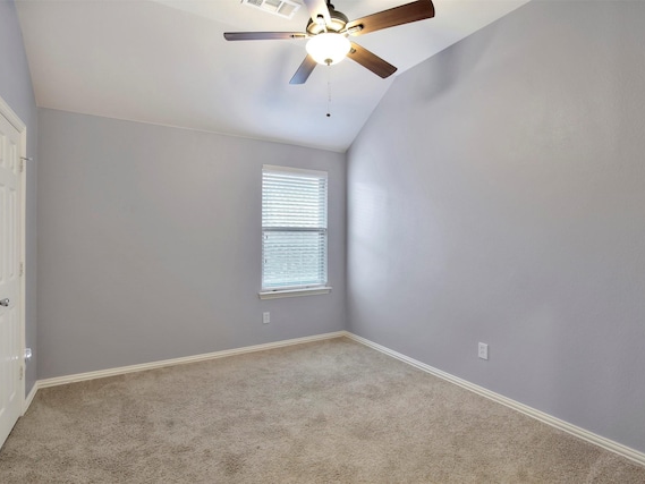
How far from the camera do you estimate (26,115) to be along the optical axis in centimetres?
266

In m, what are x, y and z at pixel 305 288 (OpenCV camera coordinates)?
(-0.20, 0.55, 4.36)

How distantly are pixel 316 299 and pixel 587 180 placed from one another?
2960 millimetres

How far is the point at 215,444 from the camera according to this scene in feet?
7.30

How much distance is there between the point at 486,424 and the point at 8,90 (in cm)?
376

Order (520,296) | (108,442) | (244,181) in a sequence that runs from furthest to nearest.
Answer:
(244,181) → (520,296) → (108,442)

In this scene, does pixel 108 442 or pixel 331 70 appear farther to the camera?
pixel 331 70

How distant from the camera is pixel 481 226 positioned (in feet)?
9.78

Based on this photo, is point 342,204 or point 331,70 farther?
point 342,204

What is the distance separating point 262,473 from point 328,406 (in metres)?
0.86

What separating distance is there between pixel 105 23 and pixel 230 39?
113cm

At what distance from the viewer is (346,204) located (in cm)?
463

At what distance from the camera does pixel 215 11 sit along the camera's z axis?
268cm

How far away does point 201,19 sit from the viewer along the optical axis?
275cm

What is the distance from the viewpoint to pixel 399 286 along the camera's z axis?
148 inches

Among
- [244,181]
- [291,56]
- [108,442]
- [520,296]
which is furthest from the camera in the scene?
[244,181]

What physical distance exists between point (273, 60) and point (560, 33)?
2161 mm

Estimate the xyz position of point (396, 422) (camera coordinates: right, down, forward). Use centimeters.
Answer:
(50, 123, 251)

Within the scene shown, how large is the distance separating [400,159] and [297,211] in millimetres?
1341

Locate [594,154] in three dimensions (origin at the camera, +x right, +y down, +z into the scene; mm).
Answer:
(1681, -539, 2293)

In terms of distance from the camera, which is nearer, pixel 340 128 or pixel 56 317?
pixel 56 317

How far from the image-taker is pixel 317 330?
4.48m

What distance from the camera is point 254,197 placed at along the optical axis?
4038mm
